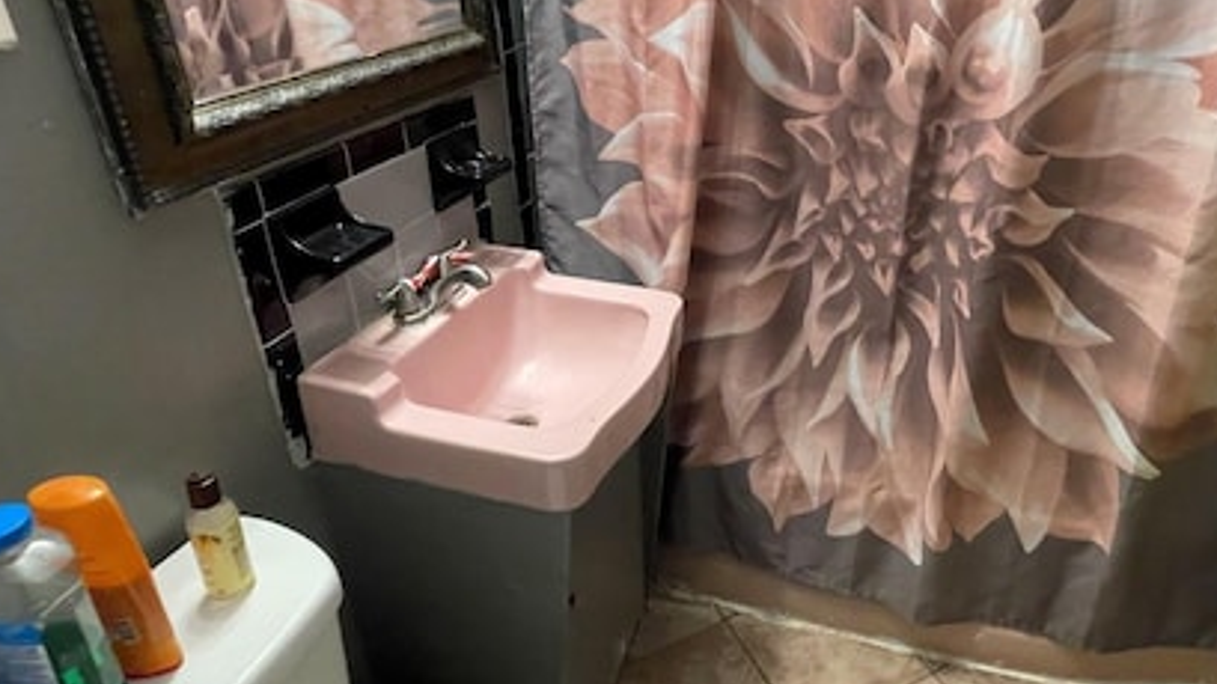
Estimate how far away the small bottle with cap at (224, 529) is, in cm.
73.2
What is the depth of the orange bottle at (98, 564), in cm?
63.1
